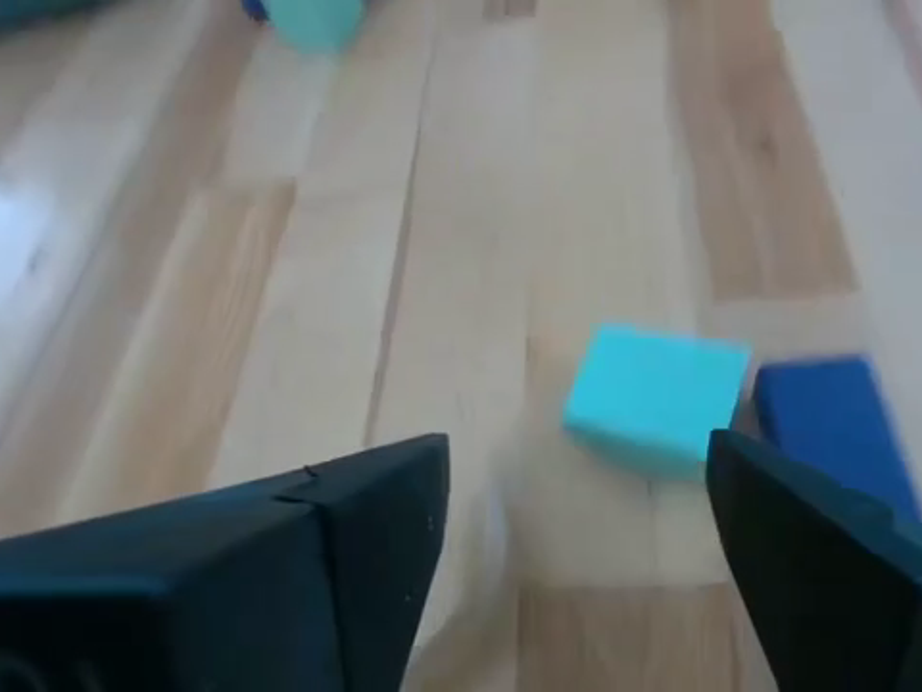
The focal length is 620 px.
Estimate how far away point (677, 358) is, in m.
0.143
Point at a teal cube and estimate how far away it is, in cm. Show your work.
Pixel: (659, 381)
Endpoints: (579, 374), (730, 420)
Span in pixels = sqrt((730 - 579)**2 + (420 - 374)**2) = 158 px
Physical span ~ 3.4 cm
Depth = focal length * physical span / span in pixels = 620 * 3.4 / 158 = 13.3 cm
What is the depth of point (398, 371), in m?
0.176
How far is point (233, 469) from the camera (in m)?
0.169
